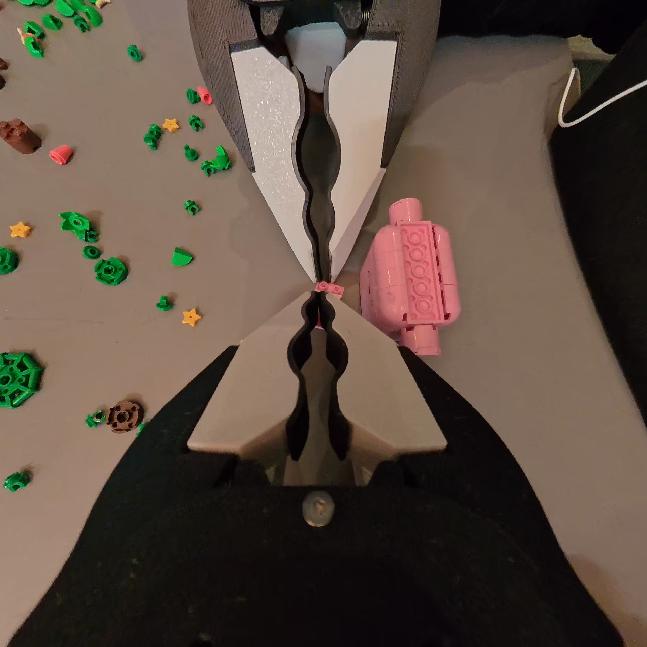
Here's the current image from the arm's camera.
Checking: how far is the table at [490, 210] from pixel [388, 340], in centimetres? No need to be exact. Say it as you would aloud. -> Fifteen centimetres.
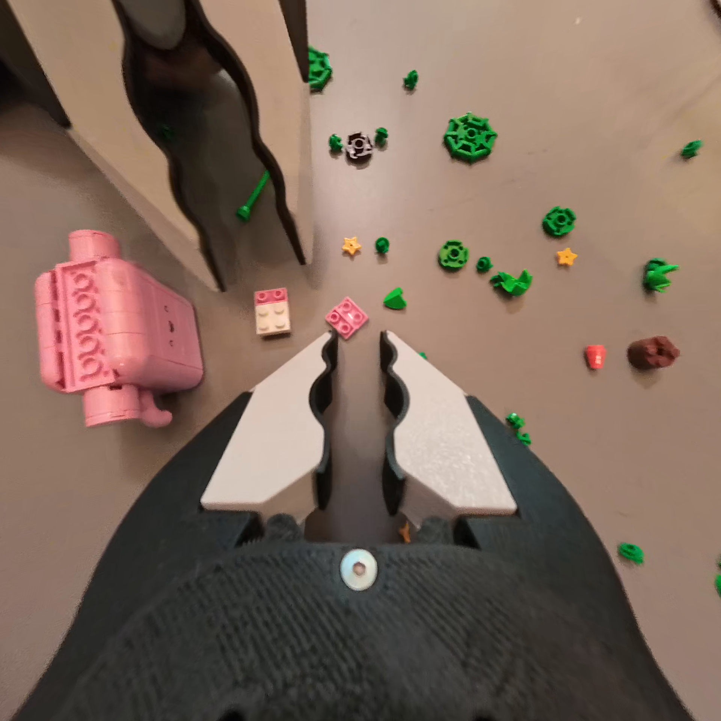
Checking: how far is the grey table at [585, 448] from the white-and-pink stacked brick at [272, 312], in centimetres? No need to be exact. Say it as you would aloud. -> Seventeen centimetres.
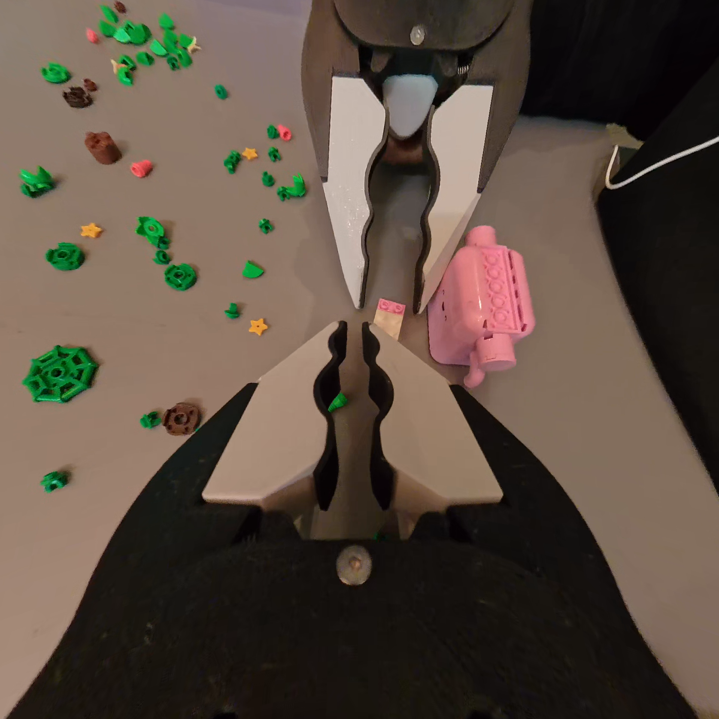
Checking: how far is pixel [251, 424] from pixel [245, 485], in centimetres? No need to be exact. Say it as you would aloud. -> Two centimetres.
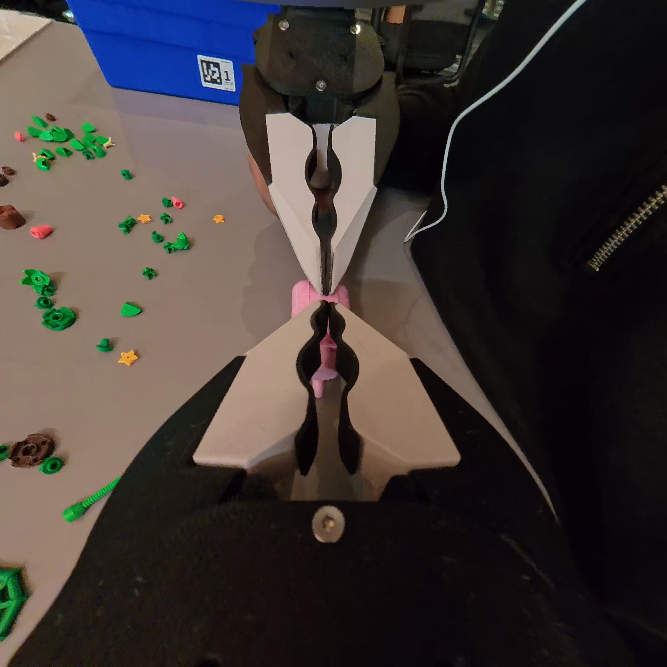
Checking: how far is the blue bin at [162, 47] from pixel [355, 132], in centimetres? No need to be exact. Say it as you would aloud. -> Thirty-four centimetres.
